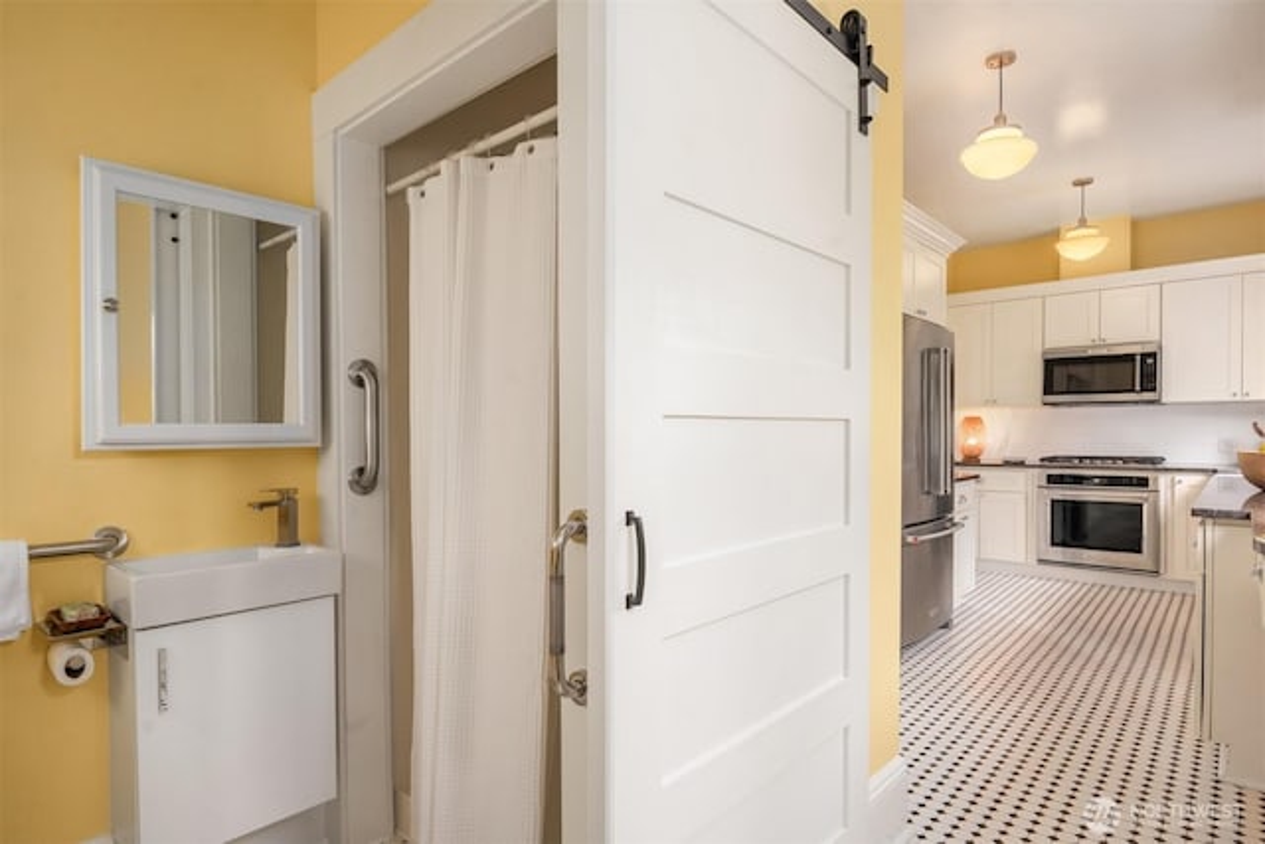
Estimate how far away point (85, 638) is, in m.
1.558
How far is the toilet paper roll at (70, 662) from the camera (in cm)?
154.3
